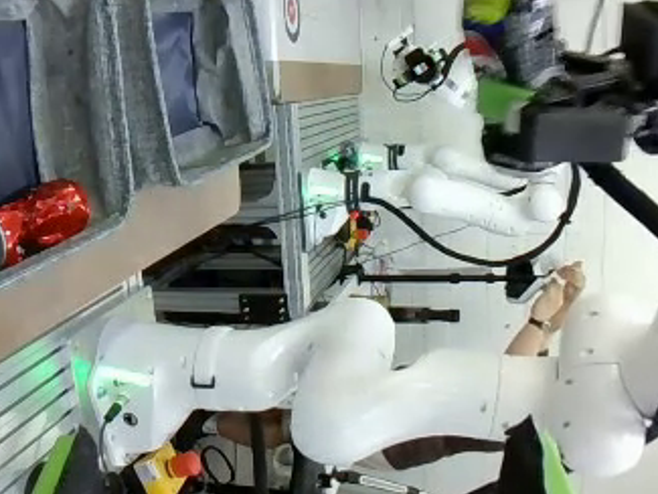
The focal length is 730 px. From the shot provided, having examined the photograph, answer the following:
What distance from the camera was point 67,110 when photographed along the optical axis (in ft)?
2.040

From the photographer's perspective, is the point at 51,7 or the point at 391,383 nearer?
the point at 51,7

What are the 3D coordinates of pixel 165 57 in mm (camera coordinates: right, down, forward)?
(-194, -228, 847)

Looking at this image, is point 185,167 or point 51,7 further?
point 185,167

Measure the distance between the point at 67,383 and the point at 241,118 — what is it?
0.422 metres

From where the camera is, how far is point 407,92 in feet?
6.506

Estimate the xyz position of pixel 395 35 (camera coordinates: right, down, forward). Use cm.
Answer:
(32.8, -99.9, 338.0)

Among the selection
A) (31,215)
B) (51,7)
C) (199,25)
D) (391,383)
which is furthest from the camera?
(199,25)

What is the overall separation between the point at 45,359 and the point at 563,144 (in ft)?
2.328

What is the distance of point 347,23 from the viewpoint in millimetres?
2644

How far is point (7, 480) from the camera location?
0.774m

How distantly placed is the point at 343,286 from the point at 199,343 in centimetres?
154.1

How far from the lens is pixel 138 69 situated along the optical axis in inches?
27.14

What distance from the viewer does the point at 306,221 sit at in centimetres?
205.0

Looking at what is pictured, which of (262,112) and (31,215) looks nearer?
(31,215)

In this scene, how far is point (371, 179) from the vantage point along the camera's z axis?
7.364 ft

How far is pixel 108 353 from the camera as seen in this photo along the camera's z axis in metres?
0.961

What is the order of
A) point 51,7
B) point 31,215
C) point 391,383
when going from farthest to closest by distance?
point 391,383
point 51,7
point 31,215

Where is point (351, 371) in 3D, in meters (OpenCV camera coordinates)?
(0.027, 0.145, 0.850)

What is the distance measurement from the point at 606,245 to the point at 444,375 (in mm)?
2823

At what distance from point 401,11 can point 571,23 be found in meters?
0.803

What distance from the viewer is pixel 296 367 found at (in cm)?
93.2

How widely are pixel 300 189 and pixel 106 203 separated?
138.4 cm
